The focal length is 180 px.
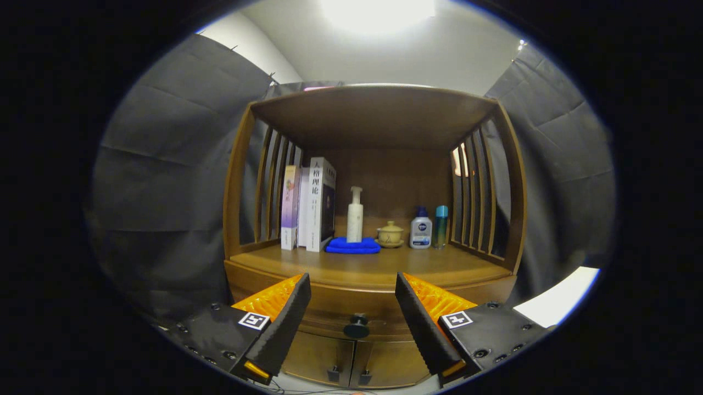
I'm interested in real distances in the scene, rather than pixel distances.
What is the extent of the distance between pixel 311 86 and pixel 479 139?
1418 millimetres

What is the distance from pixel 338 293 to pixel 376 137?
486 mm

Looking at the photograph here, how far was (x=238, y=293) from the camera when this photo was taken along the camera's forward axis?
259 millimetres

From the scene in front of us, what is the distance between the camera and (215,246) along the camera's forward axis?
67.9cm

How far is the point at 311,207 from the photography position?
1.411 ft

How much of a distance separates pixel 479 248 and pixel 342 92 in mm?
502

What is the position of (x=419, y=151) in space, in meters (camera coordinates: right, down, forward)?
(0.228, -0.220, 0.593)

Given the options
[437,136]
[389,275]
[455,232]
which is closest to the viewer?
[389,275]

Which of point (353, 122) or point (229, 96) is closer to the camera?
point (353, 122)

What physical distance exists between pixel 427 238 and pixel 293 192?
0.390 meters

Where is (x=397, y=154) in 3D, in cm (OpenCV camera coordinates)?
(14.9, -20.3, 60.3)

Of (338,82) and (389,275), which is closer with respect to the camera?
(389,275)

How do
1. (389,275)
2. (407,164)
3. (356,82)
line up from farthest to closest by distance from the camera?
1. (356,82)
2. (407,164)
3. (389,275)

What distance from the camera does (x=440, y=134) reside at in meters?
0.441

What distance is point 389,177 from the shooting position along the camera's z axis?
0.602 m

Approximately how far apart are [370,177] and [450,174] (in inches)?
11.40

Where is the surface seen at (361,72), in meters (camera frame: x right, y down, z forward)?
(0.083, -2.185, 1.900)

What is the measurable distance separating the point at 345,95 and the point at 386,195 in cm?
39.2

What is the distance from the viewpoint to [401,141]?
1.749 ft

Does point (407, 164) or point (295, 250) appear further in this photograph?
point (407, 164)

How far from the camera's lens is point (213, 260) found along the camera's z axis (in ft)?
2.141

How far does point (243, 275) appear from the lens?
0.857 ft

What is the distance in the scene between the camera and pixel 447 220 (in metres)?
0.556
